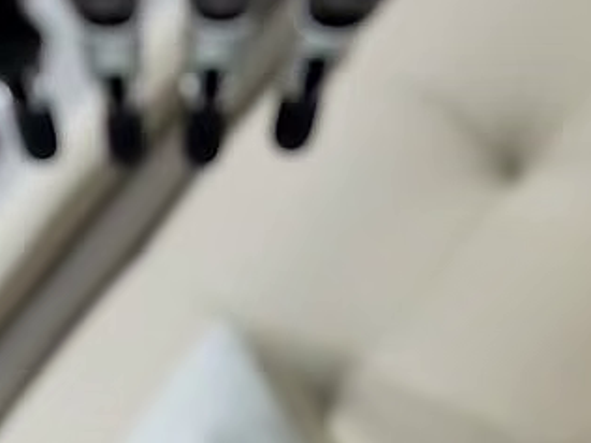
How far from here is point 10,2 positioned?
56 millimetres

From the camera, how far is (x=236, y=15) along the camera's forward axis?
0.17 m

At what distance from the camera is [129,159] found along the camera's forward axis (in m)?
0.19

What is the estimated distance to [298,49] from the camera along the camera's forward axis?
130 mm
